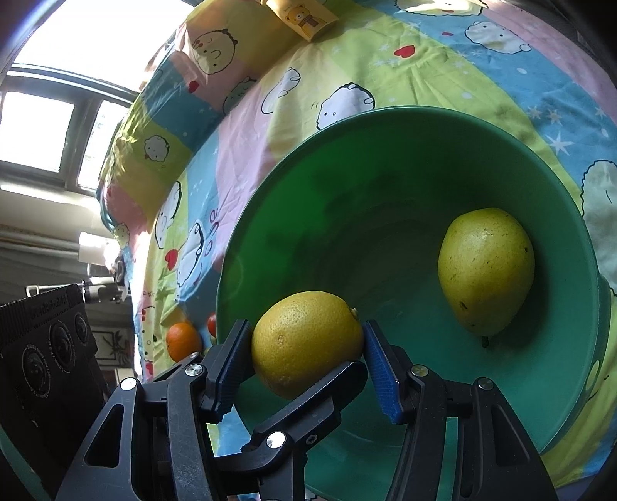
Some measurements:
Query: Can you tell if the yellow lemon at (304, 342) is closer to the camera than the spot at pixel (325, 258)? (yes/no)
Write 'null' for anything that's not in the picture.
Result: yes
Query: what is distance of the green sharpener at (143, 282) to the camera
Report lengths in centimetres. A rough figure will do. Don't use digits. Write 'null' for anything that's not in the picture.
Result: null
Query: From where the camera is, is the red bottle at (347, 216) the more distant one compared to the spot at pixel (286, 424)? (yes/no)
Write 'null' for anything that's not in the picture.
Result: null
